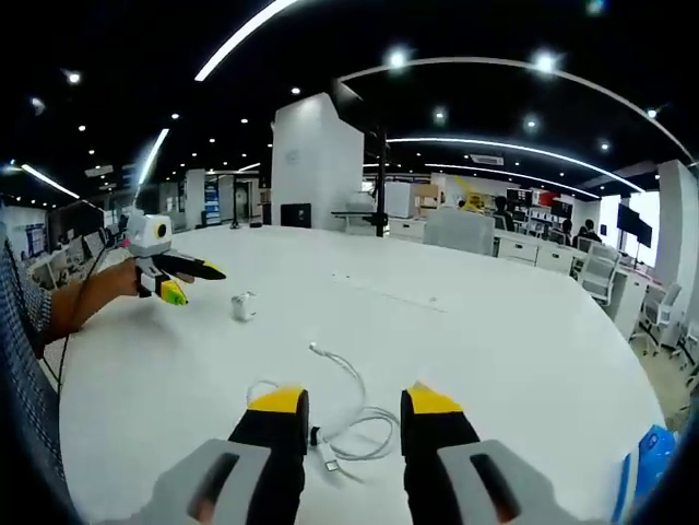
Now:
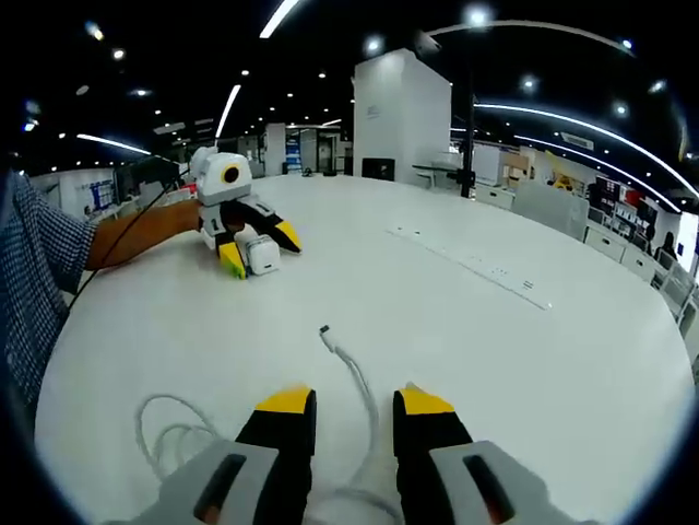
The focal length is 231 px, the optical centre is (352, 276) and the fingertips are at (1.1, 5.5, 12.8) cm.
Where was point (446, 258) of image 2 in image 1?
[379, 295]
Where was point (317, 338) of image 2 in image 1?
[307, 352]
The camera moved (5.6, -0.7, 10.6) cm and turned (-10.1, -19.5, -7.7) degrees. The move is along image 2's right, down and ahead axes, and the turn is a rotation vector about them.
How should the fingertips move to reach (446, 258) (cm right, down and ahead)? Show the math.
Same point in image 1: (379, 295)
Lens distortion: too large to triangulate
Depth ≈ 30.4 cm
Right of the camera ≈ 13.0 cm
Down from the camera ≈ -2.5 cm
From the fingertips = (right, down, depth) - fingertips = (13.0, -2.5, 30.4) - (1.1, 5.5, 12.8) = (11.9, -8.0, 17.6) cm
Between the fingers? no
